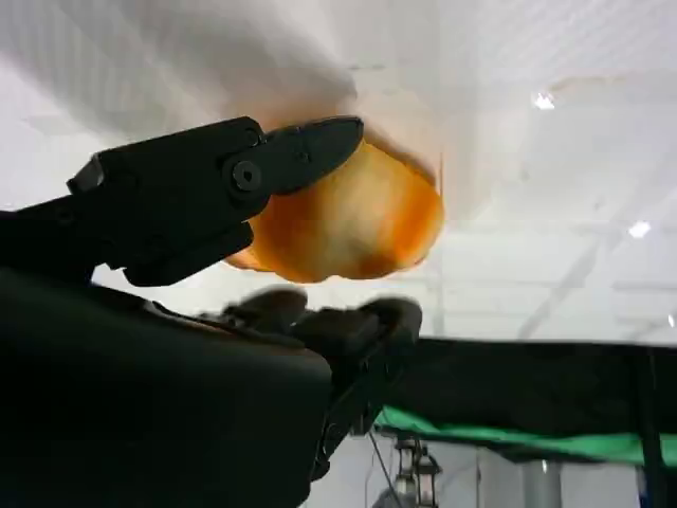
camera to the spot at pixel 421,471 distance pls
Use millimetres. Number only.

1077

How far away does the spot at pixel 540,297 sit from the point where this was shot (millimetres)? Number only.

309

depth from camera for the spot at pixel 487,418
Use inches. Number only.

28.7

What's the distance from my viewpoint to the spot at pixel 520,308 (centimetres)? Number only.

33.9

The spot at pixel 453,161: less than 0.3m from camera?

yes

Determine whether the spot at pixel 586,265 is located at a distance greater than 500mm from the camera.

no

